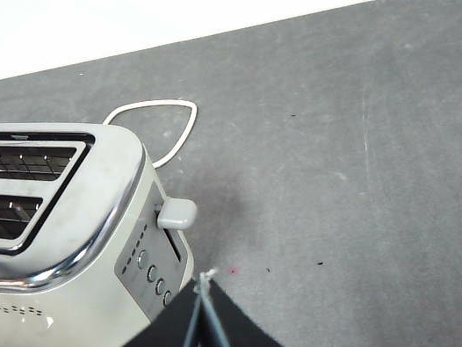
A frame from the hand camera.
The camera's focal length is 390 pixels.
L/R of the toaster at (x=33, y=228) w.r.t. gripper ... left
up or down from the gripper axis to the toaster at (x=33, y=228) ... down
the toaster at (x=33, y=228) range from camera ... 0.261m
